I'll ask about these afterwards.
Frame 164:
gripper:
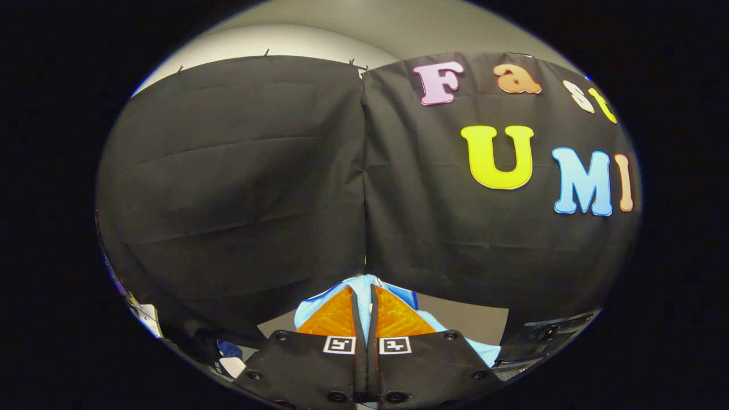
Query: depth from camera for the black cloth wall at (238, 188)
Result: Maybe 0.559 m.
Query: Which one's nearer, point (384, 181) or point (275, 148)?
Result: Point (275, 148), I think.
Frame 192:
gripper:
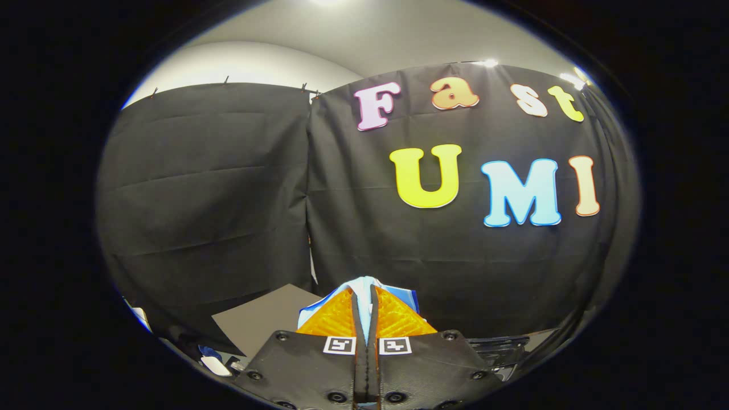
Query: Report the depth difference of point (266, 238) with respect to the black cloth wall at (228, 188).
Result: Just about 0.151 m.
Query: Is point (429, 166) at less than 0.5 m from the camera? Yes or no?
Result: No
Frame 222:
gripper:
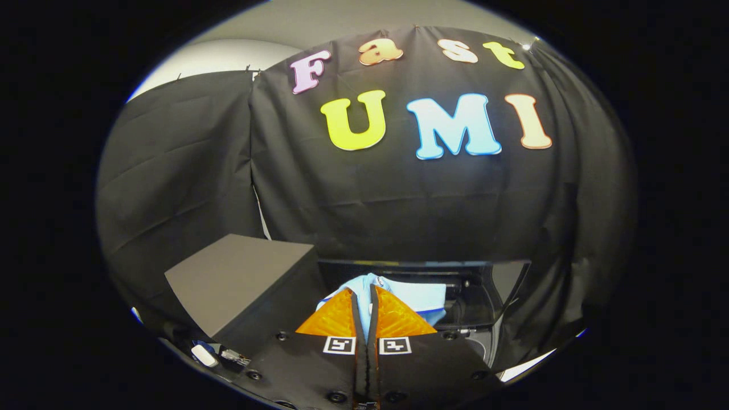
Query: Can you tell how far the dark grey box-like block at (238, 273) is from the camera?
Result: About 0.260 m from the camera.
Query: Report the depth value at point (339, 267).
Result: Roughly 0.292 m from the viewpoint.
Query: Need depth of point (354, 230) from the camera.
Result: 0.893 m from the camera.
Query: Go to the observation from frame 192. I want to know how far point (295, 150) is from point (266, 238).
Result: Estimated: 0.566 m.
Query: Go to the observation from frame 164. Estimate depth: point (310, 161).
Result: 0.736 m from the camera.
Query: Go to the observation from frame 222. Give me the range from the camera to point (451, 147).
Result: 0.631 m from the camera.
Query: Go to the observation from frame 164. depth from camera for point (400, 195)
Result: 0.848 m or so.
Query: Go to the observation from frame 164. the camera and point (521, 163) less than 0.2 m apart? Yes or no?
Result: No
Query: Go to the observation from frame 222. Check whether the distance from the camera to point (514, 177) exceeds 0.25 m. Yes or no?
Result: Yes
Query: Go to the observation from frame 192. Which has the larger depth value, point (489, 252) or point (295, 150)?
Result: The more distant is point (295, 150).
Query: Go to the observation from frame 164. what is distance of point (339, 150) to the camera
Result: 0.817 m from the camera.
